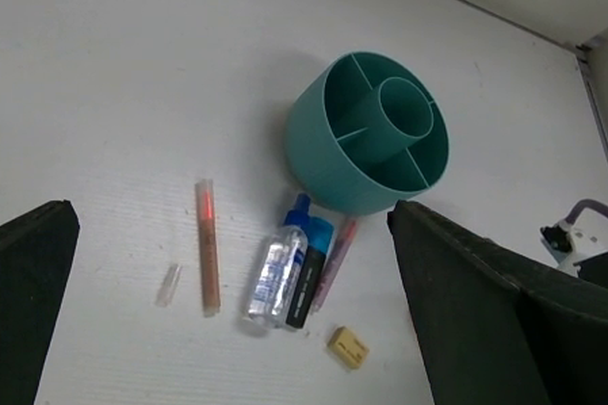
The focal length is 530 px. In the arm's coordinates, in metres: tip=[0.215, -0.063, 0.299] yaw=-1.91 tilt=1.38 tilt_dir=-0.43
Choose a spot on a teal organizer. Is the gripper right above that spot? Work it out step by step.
Teal organizer: pixel (366, 129)
Spot straight below the gripper: (75, 342)
Offset right in the image ≈ 0.212 m
Offset up in the image ≈ 0.181 m
Image right, in the arm's axes = (cos(yaw), sin(yaw)) = (cos(-1.91), sin(-1.91)) = (-0.333, -0.943)
Image up, in the arm's axes = (-sin(yaw), cos(yaw)) = (0.943, -0.333)
Move = offset right × image right + offset up × image up = 0.212 × (-0.333, -0.943) + 0.181 × (0.943, -0.333) = (0.100, -0.260) m
Target = tip + move = (0.215, -0.063) + (0.100, -0.260) = (0.315, -0.323) m
Distance to move = √(0.100² + (-0.260)²) = 0.279 m
Lined up (within 0.02 m)? 0.279 ≥ 0.02, so no
